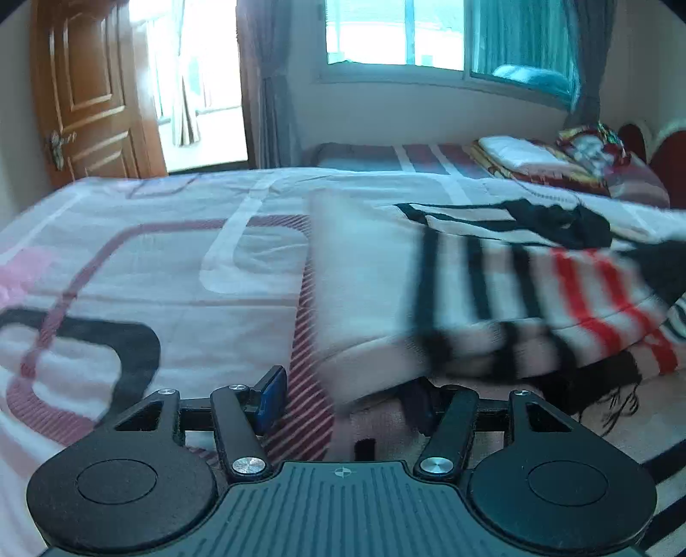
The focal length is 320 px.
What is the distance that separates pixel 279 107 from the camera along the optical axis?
1413 mm

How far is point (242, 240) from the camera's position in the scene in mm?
268

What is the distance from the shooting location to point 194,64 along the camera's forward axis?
2.378 m

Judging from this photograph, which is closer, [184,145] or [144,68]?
[144,68]

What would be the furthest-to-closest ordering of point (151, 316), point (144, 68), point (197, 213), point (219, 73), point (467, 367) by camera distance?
point (219, 73)
point (144, 68)
point (197, 213)
point (151, 316)
point (467, 367)

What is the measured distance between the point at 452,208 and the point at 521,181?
3.399 ft

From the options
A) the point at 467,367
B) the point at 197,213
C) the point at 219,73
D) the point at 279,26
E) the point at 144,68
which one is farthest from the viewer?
the point at 219,73

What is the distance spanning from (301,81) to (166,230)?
5.134 feet

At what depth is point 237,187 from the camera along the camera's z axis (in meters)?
0.362

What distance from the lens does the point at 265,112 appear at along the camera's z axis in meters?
1.417

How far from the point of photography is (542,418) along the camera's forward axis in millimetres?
81

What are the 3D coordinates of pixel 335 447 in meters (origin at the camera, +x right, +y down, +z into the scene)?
(-0.004, 0.067, 0.133)

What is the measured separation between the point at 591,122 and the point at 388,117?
1.333 metres

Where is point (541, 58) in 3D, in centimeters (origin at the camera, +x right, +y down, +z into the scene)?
(164.5, -199.9, 172.3)

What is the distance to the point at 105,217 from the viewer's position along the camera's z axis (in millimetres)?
324

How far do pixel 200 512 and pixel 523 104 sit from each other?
2117mm

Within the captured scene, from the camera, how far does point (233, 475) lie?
2.45 inches

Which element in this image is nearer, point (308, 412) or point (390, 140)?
point (308, 412)

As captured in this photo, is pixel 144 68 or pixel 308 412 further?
pixel 144 68

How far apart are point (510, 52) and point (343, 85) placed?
168.9 cm

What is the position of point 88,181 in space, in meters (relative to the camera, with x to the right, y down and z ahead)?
(-0.478, -0.219, 0.430)

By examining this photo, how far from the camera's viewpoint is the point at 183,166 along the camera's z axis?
2.717m

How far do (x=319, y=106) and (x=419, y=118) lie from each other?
21.69 inches
